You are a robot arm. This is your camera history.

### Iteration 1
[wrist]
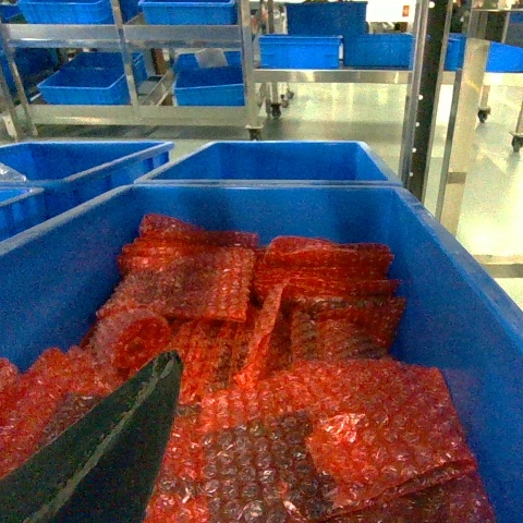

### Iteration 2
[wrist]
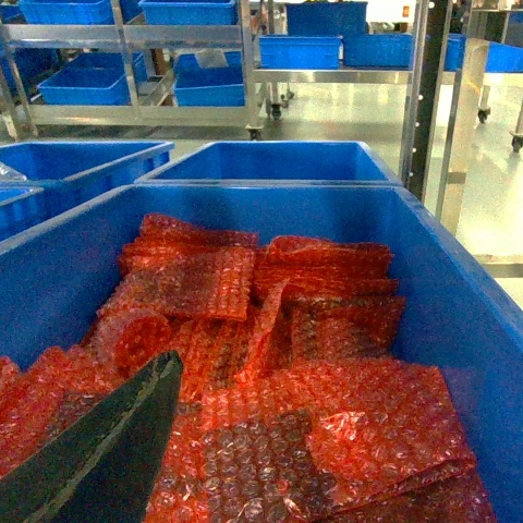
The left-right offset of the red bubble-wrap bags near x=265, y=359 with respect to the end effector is 49 millimeters left.
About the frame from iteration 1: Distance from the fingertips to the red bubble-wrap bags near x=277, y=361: 246 millimeters.
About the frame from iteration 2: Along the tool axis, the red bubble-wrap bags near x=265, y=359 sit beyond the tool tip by 176 millimeters.
